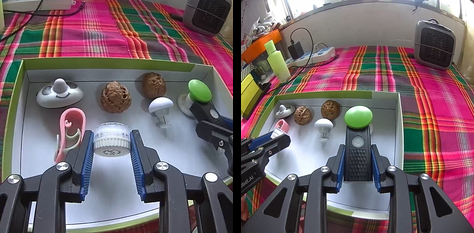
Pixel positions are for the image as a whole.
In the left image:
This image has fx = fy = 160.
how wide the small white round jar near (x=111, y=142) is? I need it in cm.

2.5 centimeters.

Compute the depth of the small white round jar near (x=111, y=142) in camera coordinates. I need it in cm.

10.5 centimeters.

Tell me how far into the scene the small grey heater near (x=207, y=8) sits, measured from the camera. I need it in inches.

11.6 inches.

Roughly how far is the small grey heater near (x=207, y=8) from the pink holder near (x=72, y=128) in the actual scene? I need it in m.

0.381 meters.

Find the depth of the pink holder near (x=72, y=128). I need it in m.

0.132 meters.

